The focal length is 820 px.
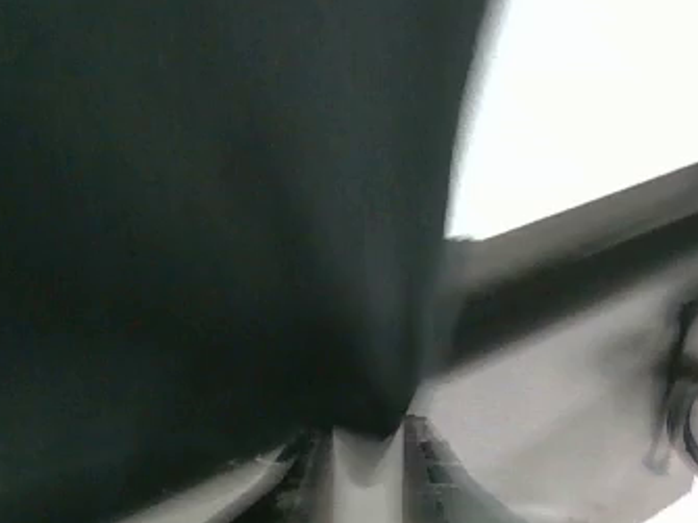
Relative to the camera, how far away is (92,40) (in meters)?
0.115

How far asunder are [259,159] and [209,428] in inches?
2.13

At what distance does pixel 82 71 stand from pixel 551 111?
0.321 ft

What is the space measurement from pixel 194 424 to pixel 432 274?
2.19 inches

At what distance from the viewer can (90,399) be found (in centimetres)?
14.0

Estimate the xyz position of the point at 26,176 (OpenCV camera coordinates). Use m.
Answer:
(-0.046, -0.012, 0.119)

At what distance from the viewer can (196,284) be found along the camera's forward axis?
5.52 inches

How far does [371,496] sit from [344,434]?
0.95 inches

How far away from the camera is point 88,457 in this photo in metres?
0.146

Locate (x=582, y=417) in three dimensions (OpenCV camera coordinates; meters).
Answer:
(0.067, 0.044, 0.228)

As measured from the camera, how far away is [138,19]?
0.117 m

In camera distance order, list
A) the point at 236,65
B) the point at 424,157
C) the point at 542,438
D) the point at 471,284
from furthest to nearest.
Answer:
the point at 542,438, the point at 471,284, the point at 424,157, the point at 236,65

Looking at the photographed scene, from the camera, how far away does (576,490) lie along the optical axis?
0.803 ft

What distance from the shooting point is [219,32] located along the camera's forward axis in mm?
123

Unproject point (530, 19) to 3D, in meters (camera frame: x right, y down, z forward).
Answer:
(0.035, -0.046, 0.159)

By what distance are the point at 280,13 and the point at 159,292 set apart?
0.160ft

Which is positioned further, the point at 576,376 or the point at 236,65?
the point at 576,376

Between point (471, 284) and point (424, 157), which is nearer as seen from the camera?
point (424, 157)

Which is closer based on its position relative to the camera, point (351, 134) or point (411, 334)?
point (351, 134)

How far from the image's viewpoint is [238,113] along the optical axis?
0.130 metres

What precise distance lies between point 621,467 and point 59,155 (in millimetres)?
203

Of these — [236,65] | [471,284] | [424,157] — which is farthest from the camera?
[471,284]

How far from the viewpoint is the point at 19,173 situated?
0.119 m
